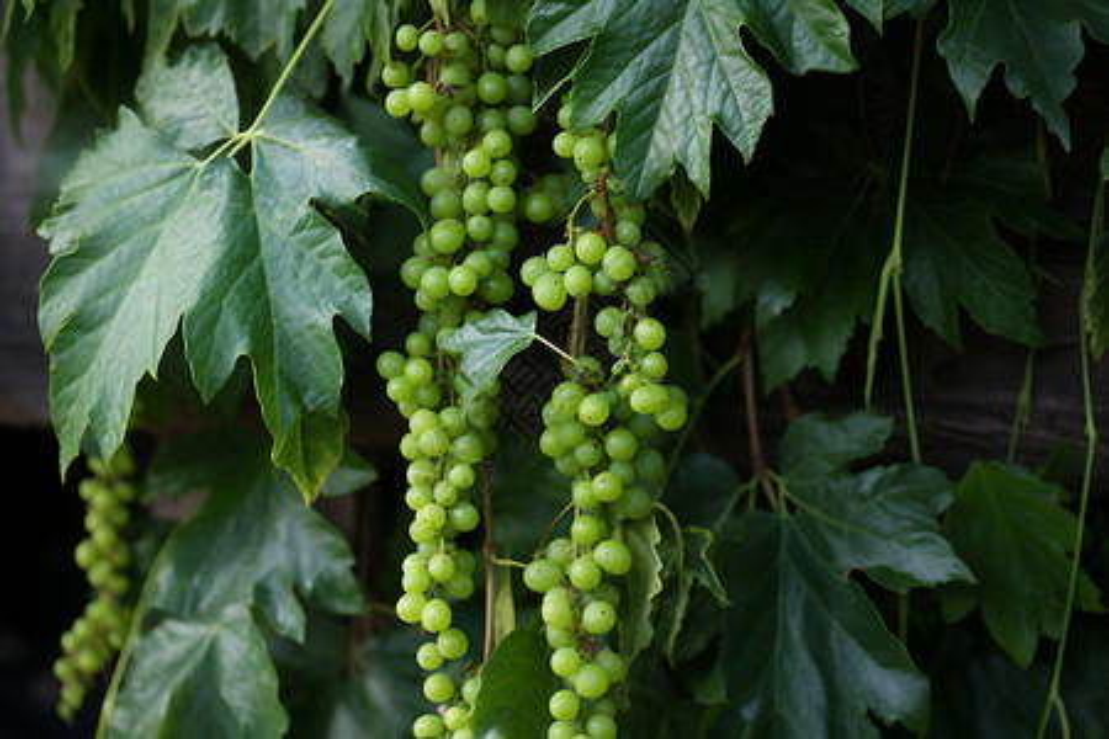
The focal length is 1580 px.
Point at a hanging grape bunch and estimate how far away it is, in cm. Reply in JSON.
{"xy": [102, 582], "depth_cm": 79.5}
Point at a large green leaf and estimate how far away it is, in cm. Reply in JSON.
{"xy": [208, 269], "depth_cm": 56.9}
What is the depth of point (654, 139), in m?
0.533
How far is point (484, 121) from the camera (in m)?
0.576
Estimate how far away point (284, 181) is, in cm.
58.6
